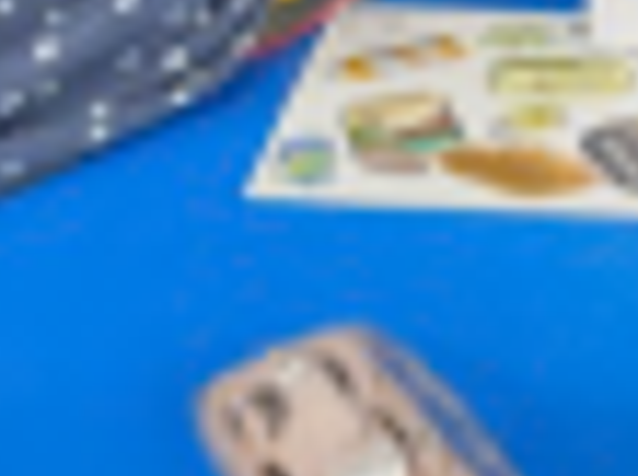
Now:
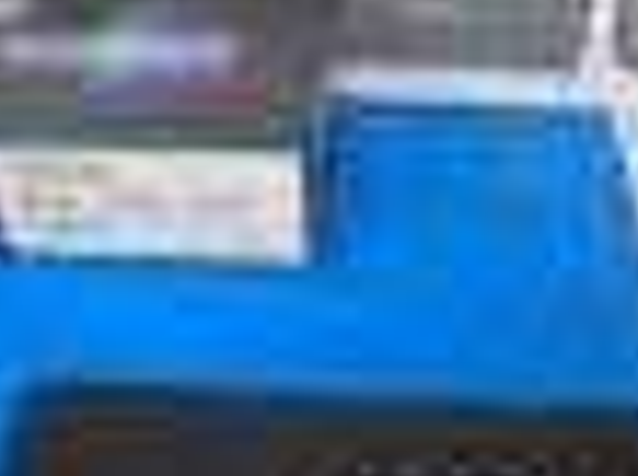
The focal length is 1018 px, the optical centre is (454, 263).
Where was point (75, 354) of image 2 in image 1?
out of view
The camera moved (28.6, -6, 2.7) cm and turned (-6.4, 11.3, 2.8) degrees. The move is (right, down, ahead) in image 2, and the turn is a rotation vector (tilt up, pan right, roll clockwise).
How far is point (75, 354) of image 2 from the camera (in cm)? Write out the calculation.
In image 1: out of view, so can't triangulate
Depth by eye ≈ 30.7 cm
